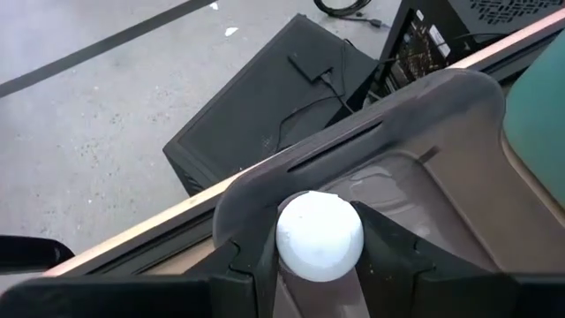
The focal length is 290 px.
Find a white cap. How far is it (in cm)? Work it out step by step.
Position in the image: (319, 225)
Opposite edges: (320, 193), (320, 281)
Size in the image = 281 − 193 = 88 px
True size ≈ 2.7 cm
Distance from the camera = focal length × true size ÷ size in the image = 290 × 2.7 ÷ 88 = 8.9 cm
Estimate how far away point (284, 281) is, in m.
0.179
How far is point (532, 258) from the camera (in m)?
0.172
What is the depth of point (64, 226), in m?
1.087
